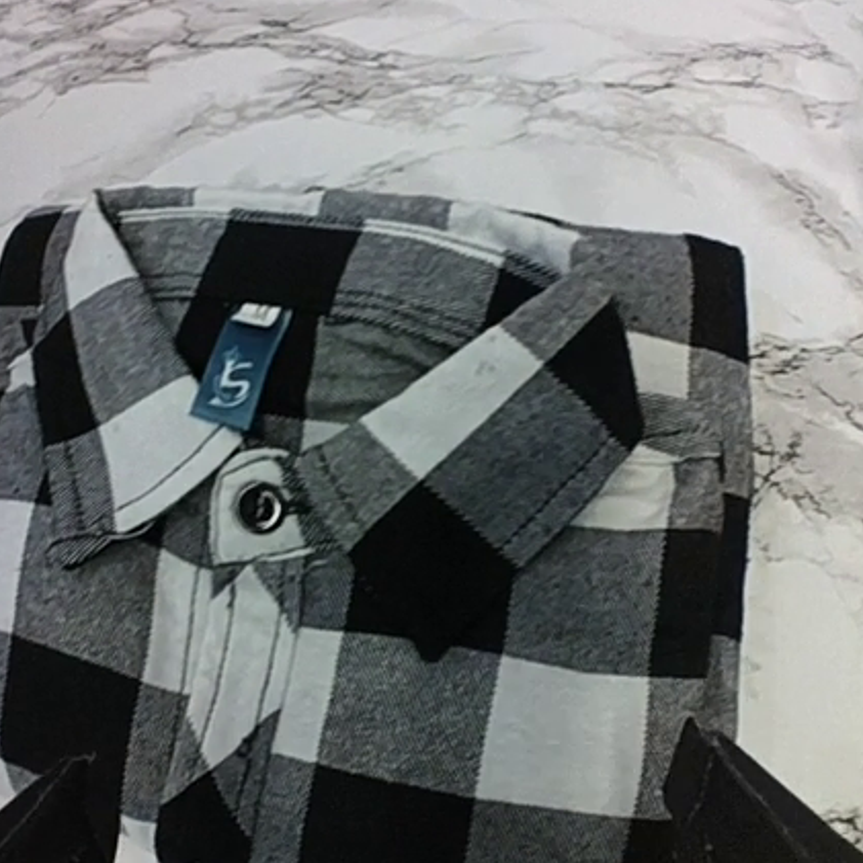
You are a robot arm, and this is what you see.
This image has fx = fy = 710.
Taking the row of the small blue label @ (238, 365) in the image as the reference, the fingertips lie below it.
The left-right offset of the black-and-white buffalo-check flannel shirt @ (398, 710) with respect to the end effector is 6 mm to the right.
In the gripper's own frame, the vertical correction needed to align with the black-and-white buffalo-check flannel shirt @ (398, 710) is 39 mm down.
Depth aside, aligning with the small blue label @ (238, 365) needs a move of 33 mm to the left and 29 mm up.
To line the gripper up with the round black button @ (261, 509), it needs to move 27 mm to the left.
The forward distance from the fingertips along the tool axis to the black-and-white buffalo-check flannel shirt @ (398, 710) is 54 mm.
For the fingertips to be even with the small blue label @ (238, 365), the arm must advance 104 mm.
